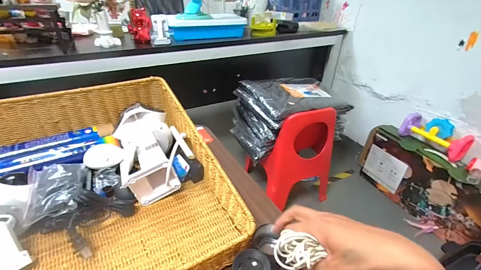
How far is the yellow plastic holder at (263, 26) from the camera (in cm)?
124.7
